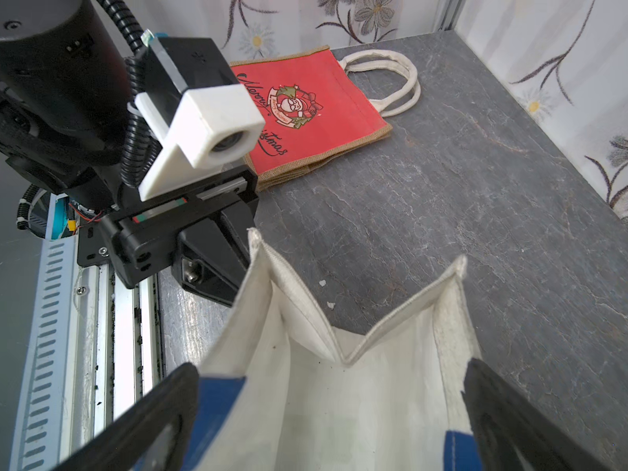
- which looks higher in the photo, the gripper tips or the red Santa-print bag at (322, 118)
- the red Santa-print bag at (322, 118)
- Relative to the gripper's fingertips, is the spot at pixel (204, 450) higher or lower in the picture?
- lower
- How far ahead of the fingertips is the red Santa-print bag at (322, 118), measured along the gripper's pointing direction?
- ~44.0 centimeters
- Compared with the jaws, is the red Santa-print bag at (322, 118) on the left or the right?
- left
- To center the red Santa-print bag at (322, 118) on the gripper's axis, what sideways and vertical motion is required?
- left by 1.2 centimeters and up by 4.1 centimeters
